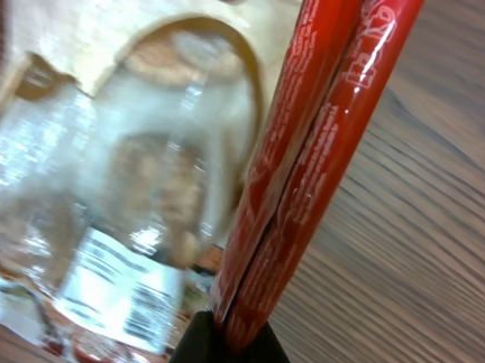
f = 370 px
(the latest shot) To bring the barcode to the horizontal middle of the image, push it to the right.
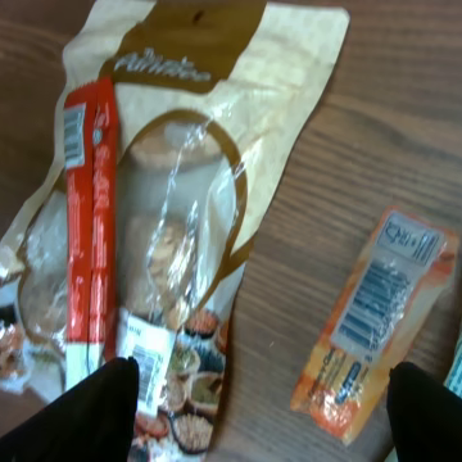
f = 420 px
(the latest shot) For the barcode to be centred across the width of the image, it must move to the right.
